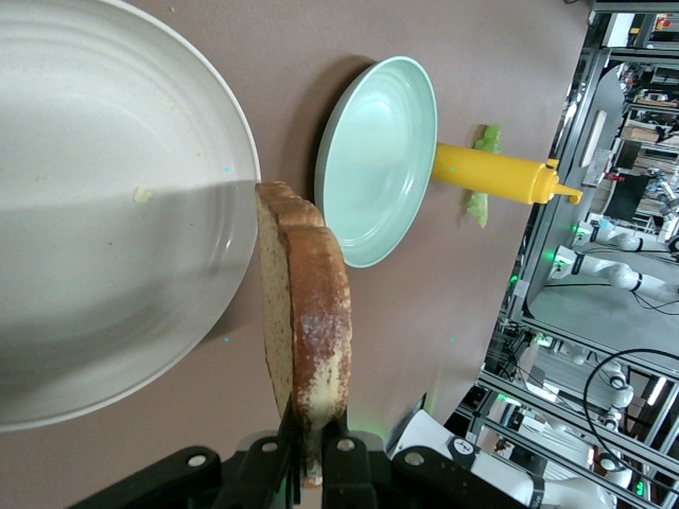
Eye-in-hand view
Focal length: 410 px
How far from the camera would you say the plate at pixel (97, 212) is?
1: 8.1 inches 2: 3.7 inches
1: 8.1 inches

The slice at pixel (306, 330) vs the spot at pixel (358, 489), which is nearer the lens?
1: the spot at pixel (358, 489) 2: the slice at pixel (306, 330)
1: the spot at pixel (358, 489)

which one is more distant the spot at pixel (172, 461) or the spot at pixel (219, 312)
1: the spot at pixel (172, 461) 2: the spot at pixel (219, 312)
2: the spot at pixel (219, 312)

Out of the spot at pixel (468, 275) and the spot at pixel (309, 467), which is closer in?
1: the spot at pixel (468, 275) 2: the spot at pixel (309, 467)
2: the spot at pixel (309, 467)

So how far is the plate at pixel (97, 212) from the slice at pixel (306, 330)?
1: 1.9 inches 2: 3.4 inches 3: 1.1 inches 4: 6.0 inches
4: 6.0 inches

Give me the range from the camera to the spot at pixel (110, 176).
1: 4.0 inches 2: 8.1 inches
2: 8.1 inches

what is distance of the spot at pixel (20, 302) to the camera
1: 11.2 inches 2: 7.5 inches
2: 7.5 inches

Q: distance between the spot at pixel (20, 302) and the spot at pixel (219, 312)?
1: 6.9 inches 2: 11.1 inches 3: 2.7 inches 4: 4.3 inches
4: 4.3 inches

